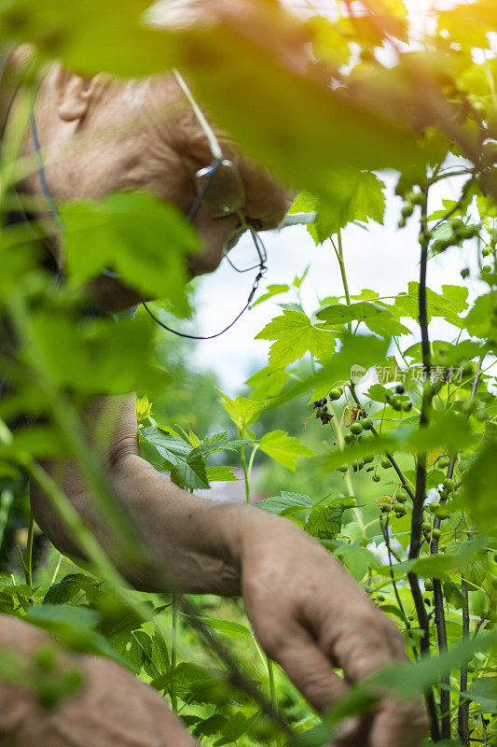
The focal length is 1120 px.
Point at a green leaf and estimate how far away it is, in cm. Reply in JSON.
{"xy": [281, 114], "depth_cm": 36.5}
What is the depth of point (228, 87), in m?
0.369
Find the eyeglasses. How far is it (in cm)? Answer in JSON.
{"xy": [225, 204], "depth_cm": 75.5}
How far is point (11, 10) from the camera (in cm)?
37.4
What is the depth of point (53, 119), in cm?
74.8
